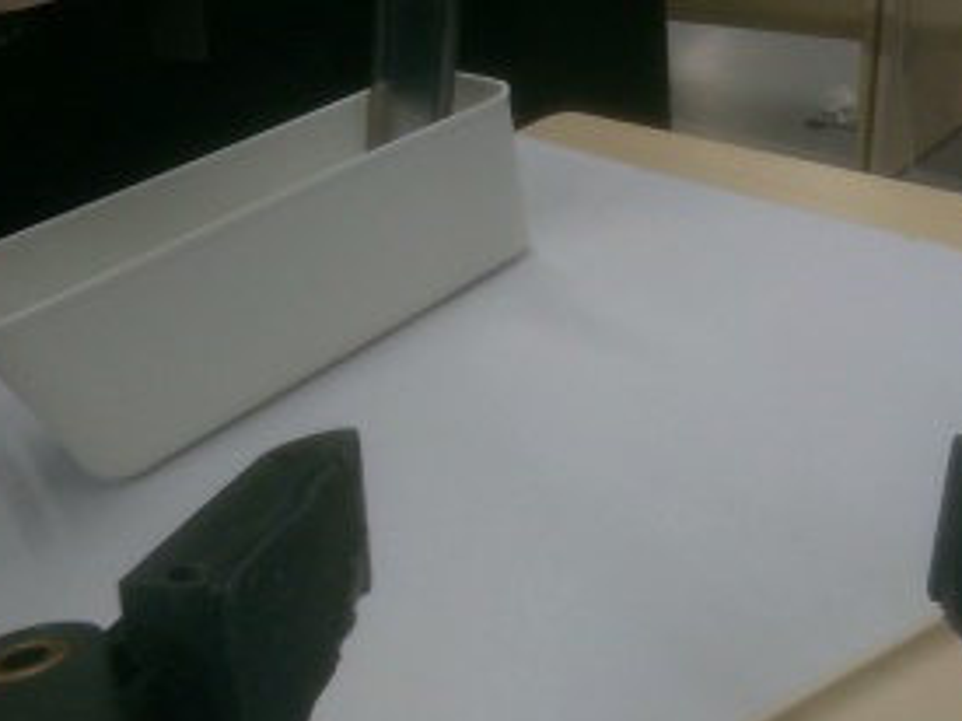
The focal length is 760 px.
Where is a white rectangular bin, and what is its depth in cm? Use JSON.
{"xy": [152, 309], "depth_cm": 32.3}
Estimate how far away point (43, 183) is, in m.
0.793
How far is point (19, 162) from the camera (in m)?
0.769
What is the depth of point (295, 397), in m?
0.382
